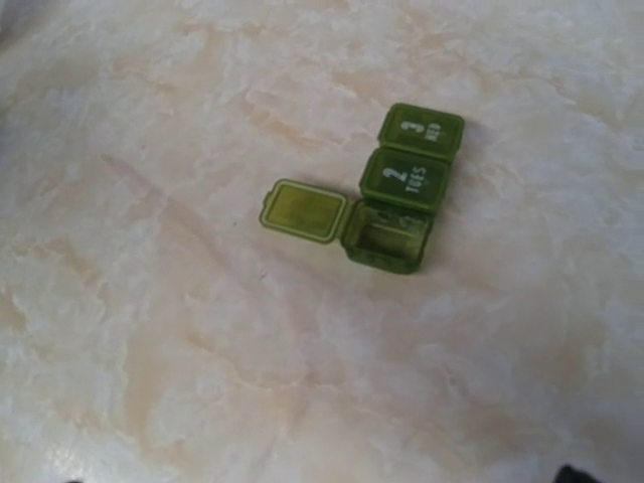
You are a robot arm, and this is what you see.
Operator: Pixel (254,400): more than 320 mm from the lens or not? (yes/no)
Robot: No.
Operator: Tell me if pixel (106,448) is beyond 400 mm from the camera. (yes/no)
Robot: No.
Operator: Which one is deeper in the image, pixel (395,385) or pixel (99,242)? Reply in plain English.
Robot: Pixel (99,242), by depth.
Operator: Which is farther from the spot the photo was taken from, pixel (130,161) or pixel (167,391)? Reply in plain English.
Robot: Pixel (130,161) is the more distant one.
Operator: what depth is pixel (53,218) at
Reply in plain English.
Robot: It's roughly 308 mm from the lens.
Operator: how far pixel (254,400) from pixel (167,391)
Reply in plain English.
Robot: About 46 mm.
